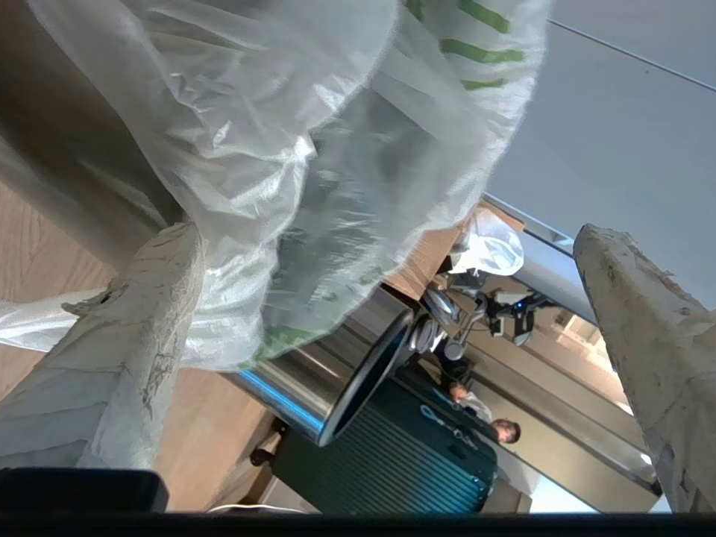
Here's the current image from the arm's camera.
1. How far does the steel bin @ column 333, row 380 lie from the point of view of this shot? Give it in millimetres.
I'd say 556 mm.
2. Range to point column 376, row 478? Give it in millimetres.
About 1423 mm from the camera.
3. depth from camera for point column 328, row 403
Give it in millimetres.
The camera is 555 mm from point column 328, row 403.
